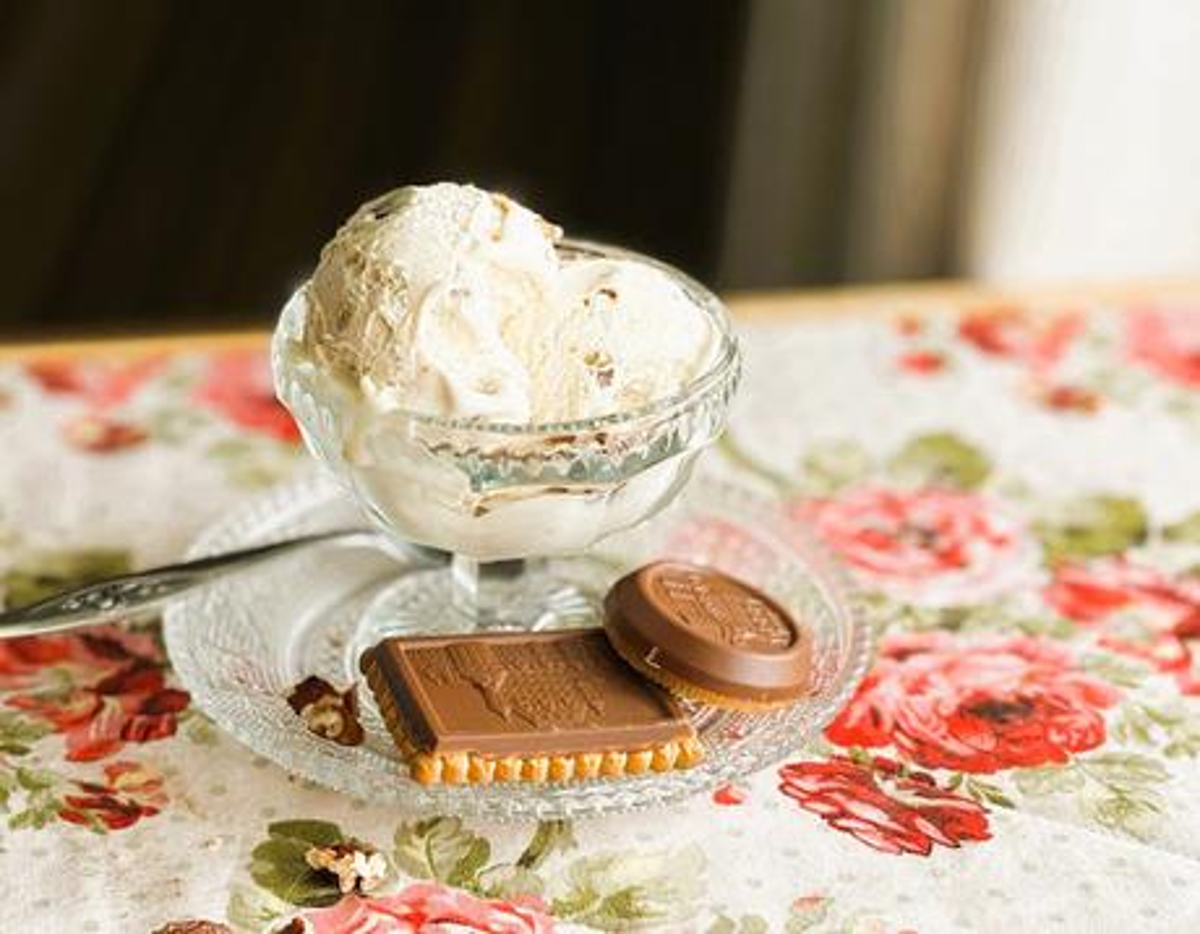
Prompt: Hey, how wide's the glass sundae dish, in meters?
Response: about 0.092 m

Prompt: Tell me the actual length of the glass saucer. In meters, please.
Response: about 0.146 m

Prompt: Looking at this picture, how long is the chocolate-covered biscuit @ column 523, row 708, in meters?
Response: about 0.061 m

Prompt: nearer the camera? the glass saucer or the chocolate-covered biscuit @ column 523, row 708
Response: the chocolate-covered biscuit

